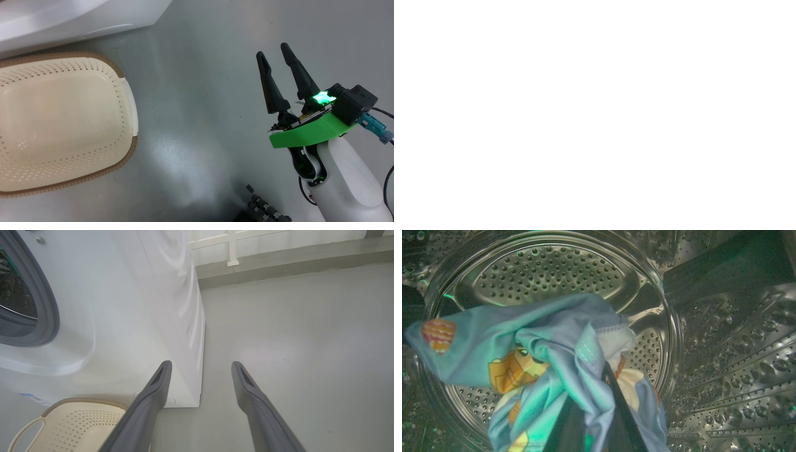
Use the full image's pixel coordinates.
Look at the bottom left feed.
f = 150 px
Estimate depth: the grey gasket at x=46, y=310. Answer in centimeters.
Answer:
21.8 centimeters
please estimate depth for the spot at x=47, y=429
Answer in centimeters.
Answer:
34.9 centimeters
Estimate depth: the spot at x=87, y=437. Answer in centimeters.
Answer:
41.2 centimeters
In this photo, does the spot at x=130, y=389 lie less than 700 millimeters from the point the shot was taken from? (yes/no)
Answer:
Yes
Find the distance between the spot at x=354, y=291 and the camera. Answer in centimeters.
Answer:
59.8 centimeters
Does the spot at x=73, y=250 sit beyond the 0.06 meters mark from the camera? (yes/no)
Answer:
Yes
